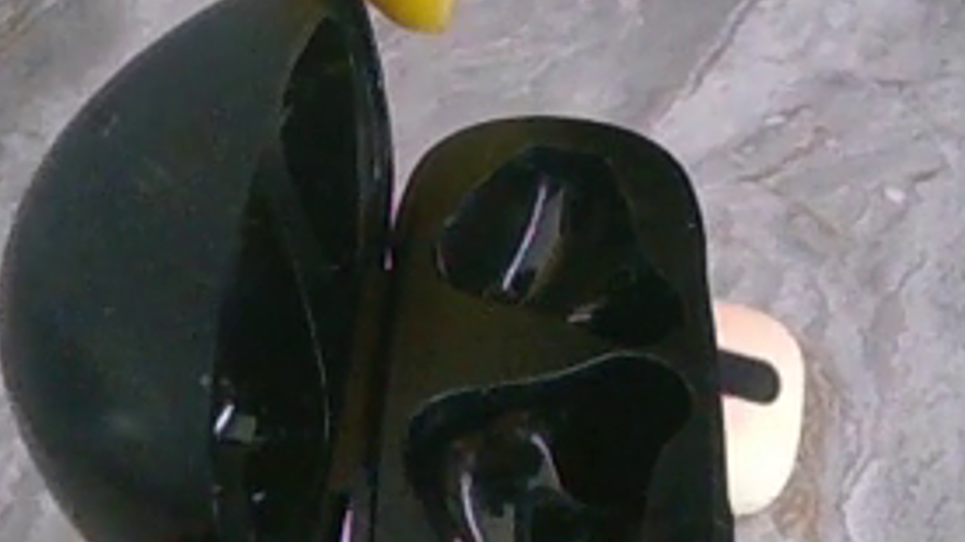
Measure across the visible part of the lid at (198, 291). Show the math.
True size ~ 2.1 cm
Edges: (6, 264), (373, 316)
Apparent size = sqrt((373 - 6)**2 + (316 - 264)**2) = 371 px
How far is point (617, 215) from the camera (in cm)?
8.8
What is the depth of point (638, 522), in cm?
7.4
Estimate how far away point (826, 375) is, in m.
0.343
